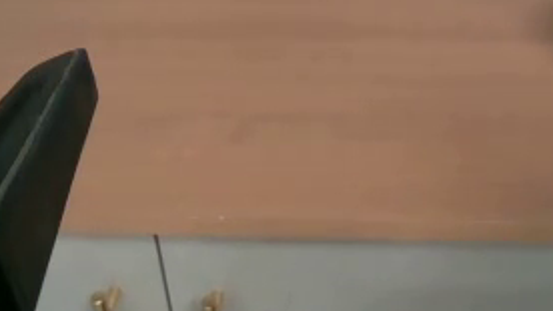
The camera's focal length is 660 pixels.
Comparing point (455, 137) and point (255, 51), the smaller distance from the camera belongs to point (455, 137).
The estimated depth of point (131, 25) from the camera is 641 mm.
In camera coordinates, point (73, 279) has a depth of 495 mm.
